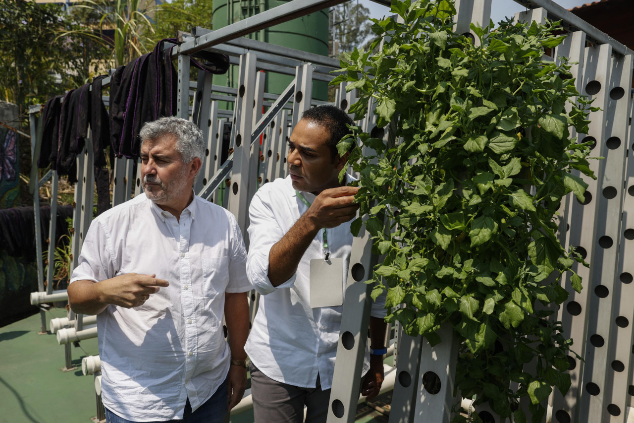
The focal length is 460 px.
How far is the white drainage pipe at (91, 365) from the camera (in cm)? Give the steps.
Opposite edges: (91, 355), (91, 374)
Real span: about 12.4 cm
Span in pixels = 374 - 355 = 19 px
Depth = focal length * real span / span in pixels = 460 * 12.4 / 19 = 300.2 cm
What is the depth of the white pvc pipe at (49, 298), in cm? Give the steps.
Opposite edges: (30, 299), (67, 294)
Real span: about 40.8 cm
Span in pixels = sqrt((67 - 30)^2 + (299 - 294)^2) = 37 px
Depth = focal length * real span / span in pixels = 460 * 40.8 / 37 = 507.2 cm
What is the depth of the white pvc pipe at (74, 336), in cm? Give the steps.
Opposite edges: (56, 337), (97, 329)
Real span: about 35.7 cm
Span in pixels = sqrt((97 - 56)^2 + (337 - 329)^2) = 42 px
Depth = focal length * real span / span in pixels = 460 * 35.7 / 42 = 391.0 cm
